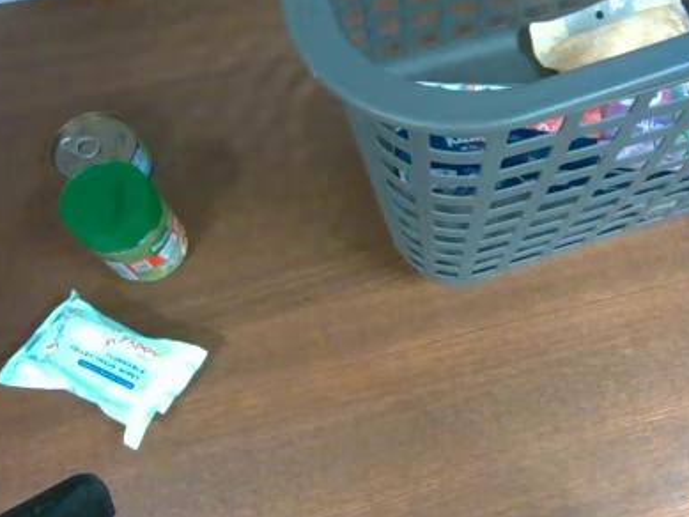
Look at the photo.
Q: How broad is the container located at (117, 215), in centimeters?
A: roughly 6.1 cm
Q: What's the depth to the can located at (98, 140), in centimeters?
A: roughly 49.4 cm
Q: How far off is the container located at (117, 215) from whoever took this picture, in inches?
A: roughly 16.3 in
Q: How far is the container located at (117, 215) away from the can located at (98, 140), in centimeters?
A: roughly 12.6 cm
